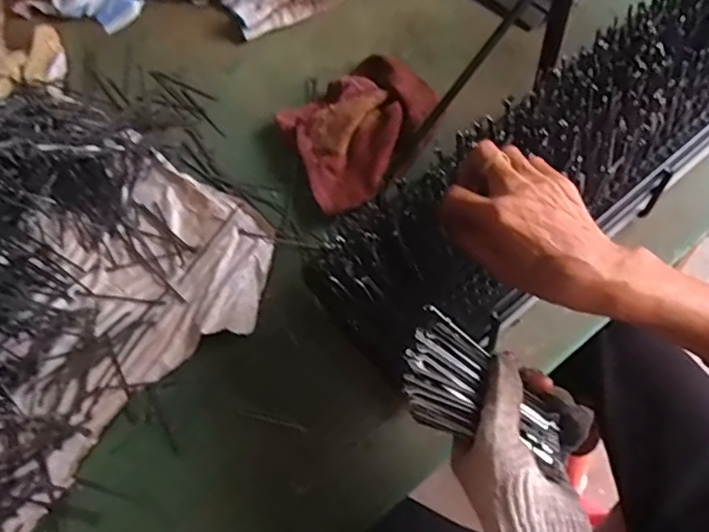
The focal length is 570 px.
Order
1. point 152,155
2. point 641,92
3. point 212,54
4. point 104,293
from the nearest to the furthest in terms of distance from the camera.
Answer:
point 641,92, point 104,293, point 152,155, point 212,54

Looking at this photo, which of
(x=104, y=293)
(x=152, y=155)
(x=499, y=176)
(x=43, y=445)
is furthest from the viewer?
(x=152, y=155)

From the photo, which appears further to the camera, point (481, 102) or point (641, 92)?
point (481, 102)

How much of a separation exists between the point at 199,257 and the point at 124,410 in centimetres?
16.8

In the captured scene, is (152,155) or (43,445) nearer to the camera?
(43,445)

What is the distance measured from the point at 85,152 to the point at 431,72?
0.417 metres

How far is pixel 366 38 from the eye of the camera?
0.749m

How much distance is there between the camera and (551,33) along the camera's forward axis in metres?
0.503

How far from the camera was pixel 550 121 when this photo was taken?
480 mm

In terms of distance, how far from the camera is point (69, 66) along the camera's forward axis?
2.647 ft

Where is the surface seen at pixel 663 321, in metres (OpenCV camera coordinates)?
(0.194, 0.035, 0.348)

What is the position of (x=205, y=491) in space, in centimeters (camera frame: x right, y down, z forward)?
(-12.9, 19.8, 51.3)

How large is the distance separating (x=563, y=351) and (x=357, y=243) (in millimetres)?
220

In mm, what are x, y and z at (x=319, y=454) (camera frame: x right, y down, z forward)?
(-30, 168, 516)

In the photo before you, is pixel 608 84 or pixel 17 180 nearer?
pixel 608 84

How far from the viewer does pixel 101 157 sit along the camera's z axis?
69.9cm

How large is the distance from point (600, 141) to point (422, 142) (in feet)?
0.749

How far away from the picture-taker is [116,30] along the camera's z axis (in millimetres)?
835

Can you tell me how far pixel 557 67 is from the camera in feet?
1.694

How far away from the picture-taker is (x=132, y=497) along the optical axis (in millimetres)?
526

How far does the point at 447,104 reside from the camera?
665 millimetres

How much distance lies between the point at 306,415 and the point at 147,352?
180mm

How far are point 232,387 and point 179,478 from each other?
0.293 feet
